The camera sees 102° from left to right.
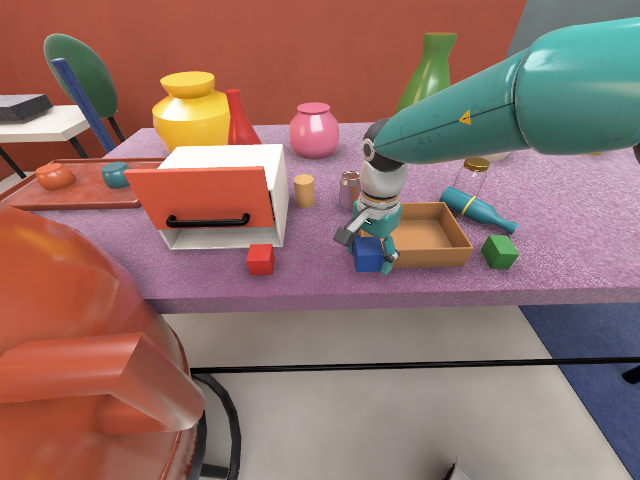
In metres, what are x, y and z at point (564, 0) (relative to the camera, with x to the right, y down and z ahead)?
(1.816, -1.779, 1.913)

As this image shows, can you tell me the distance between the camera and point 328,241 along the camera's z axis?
2.131ft

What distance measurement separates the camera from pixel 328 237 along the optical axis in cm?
66.0

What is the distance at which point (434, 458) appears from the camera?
0.967 m

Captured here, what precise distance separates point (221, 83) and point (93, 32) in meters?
0.935

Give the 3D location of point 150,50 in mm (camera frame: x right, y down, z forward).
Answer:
(-1329, -1486, 2019)

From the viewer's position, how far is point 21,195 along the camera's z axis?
82.0cm

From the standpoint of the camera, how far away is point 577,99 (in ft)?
0.485

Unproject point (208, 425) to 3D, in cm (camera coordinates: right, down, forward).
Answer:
(-45.7, 76.0, 105.5)

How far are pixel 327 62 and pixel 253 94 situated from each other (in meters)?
0.680

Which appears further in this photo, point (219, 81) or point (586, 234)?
point (219, 81)

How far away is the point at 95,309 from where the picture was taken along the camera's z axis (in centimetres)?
38.7

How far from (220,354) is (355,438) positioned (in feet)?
2.336

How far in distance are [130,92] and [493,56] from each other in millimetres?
3044

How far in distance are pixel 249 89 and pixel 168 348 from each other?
2269mm

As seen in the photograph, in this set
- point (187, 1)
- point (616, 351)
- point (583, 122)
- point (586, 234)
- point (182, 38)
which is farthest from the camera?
point (182, 38)

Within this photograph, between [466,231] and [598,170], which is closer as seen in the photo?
[466,231]

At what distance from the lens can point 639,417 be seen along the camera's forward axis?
104.1cm

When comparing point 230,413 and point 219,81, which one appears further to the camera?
point 219,81

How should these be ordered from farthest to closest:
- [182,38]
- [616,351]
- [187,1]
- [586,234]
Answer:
[182,38] > [187,1] > [616,351] > [586,234]

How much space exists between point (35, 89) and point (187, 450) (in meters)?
3.163

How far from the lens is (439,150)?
10.05 inches

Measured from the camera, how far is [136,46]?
2.001 metres
